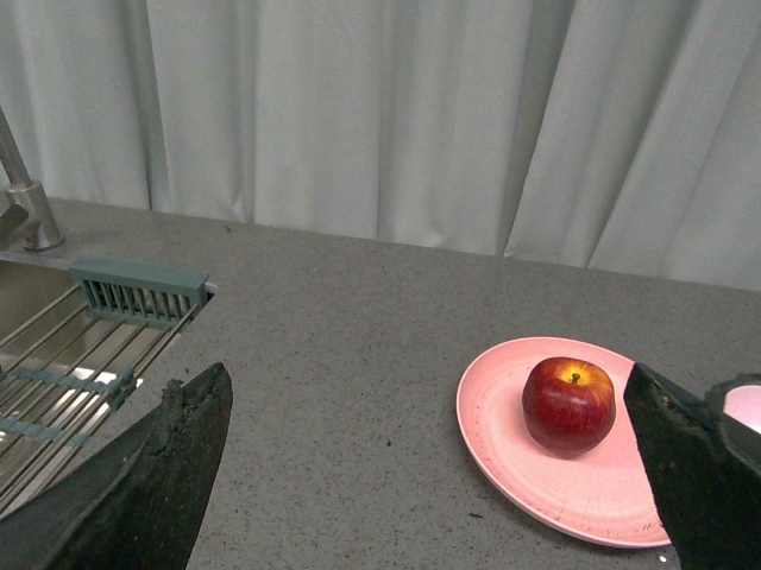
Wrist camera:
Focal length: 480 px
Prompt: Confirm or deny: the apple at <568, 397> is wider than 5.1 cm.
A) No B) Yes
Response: B

